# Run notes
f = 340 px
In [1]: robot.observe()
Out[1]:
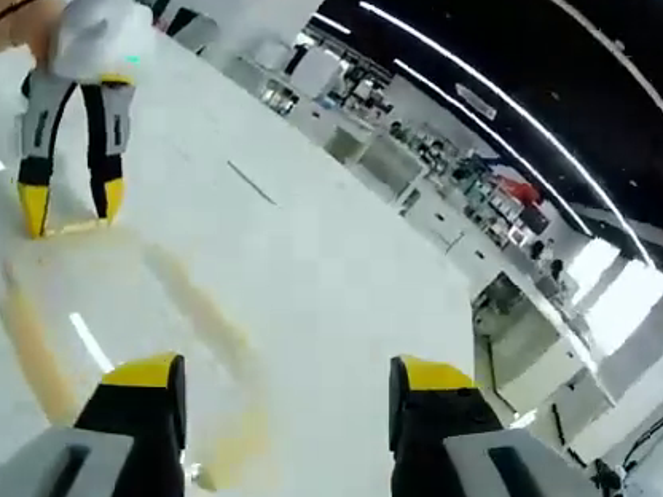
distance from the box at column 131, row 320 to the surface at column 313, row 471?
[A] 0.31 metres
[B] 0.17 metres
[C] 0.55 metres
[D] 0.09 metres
[B]
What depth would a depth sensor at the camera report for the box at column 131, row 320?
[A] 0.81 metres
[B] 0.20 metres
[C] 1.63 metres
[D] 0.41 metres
[B]
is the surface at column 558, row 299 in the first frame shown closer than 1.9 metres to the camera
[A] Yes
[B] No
[B]
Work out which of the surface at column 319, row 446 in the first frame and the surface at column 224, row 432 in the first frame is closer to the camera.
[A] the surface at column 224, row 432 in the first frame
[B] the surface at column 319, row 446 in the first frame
[A]
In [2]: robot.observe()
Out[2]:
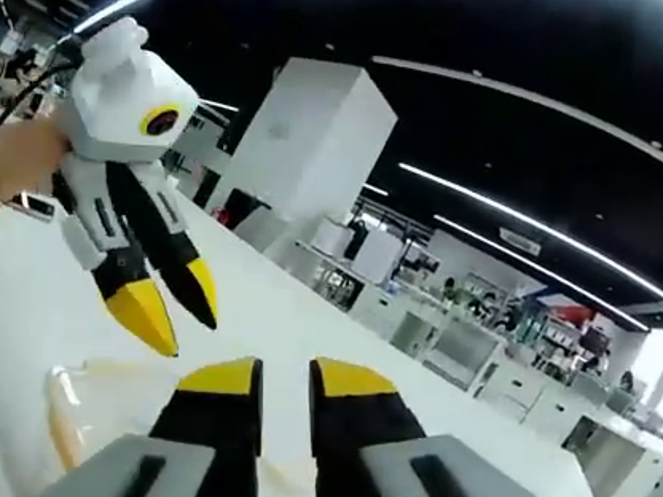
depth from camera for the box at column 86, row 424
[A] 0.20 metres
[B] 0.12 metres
[A]
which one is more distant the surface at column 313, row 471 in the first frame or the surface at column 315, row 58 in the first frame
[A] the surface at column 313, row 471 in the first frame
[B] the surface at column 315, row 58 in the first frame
[B]
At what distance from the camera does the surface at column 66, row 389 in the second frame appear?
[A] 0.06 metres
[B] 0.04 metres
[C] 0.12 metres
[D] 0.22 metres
[D]
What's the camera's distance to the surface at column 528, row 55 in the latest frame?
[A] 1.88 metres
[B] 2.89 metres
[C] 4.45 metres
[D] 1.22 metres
[A]
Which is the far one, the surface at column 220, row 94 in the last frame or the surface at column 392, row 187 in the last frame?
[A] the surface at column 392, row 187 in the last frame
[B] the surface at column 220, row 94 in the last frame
[A]
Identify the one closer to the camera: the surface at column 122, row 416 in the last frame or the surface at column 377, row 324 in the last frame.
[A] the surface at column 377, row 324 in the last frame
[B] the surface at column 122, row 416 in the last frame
[B]
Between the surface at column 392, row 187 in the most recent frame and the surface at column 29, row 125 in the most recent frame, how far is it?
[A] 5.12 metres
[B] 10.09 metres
[A]
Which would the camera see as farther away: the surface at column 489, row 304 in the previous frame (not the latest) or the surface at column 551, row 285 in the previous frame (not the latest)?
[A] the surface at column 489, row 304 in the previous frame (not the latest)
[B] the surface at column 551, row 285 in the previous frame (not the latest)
[B]
